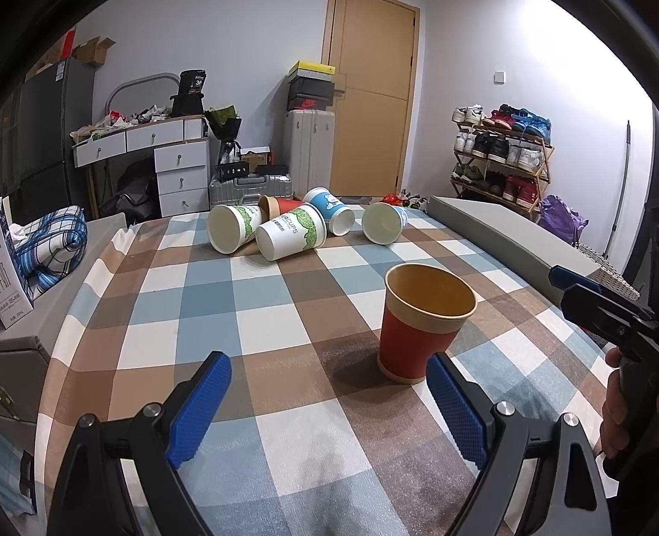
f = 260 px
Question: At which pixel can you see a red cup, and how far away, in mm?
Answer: x=422, y=330, 163 mm

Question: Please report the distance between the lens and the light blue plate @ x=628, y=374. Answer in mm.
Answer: no light blue plate visible

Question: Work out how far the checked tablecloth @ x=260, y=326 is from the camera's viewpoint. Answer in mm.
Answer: about 248 mm

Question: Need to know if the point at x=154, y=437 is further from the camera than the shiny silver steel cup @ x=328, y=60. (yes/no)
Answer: shiny silver steel cup not visible

